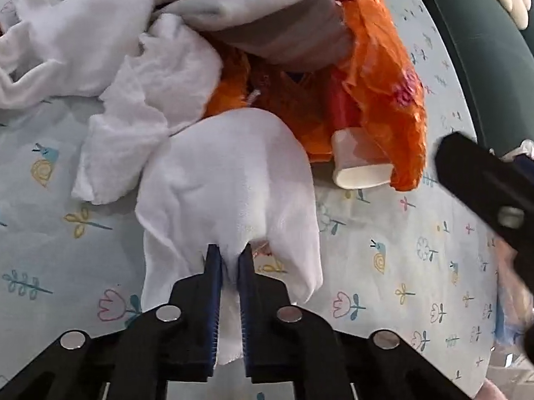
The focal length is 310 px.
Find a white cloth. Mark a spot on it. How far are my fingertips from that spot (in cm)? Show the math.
Where the fingertips would meet: at (228, 252), depth: about 13.1 cm
White cloth: at (229, 182), depth: about 11.8 cm
Forward = object depth - fingertip depth = 11.8 - 13.1 = -1.3 cm
Right of the fingertips: about 0.0 cm
Down from the fingertips: about -3.1 cm
Straight-line distance = sqrt(forward^2 + right^2 + down^2) = sqrt((-1.3)^2 + 0.0^2 + (-3.1)^2) = 3.4 cm
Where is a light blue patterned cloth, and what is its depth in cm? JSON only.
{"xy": [35, 257], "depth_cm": 11.6}
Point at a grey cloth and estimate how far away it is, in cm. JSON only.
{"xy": [297, 29], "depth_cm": 12.3}
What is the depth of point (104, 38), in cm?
12.7
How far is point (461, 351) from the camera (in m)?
0.18
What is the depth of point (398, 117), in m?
0.10
